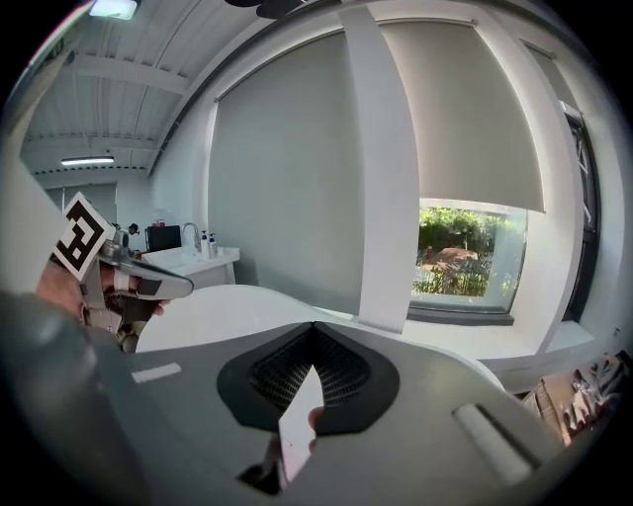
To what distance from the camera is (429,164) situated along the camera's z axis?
1.724 feet

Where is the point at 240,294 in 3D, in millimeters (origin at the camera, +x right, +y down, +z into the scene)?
(-407, 235, 751)

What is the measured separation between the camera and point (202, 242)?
0.79m

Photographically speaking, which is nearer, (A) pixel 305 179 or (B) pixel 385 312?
(B) pixel 385 312

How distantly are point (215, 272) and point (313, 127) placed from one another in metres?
1.06

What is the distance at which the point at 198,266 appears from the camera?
2.343 feet

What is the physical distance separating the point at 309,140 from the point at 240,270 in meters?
1.10

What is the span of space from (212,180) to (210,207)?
10.60 inches

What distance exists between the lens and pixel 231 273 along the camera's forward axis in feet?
3.13

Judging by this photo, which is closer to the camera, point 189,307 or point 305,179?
point 189,307

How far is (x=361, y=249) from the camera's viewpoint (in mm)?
735

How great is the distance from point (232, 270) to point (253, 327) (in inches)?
17.07

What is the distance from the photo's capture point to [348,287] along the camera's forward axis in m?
0.80

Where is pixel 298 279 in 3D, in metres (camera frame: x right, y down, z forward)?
(-0.110, 0.180, 0.940)

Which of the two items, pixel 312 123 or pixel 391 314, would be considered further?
pixel 312 123

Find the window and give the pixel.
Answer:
[465,260]

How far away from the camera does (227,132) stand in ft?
3.45

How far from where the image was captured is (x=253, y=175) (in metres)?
0.97

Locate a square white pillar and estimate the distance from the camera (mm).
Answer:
(381, 178), 495 mm
